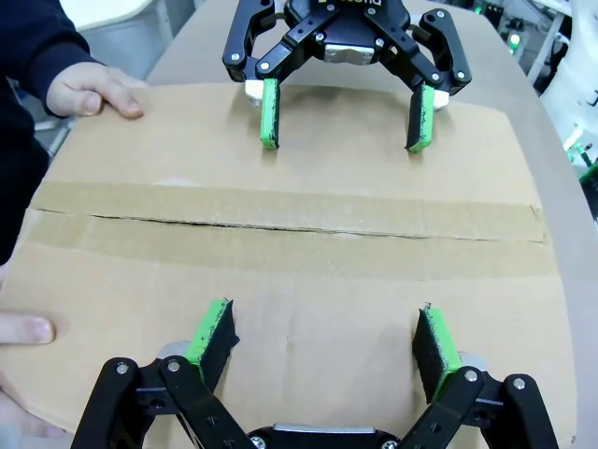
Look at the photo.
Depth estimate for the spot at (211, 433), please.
About 8cm.
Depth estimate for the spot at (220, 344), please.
About 13cm.
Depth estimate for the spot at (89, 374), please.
About 14cm.
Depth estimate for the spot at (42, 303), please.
About 15cm.
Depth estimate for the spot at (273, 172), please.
About 20cm.
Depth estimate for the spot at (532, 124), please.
About 37cm.
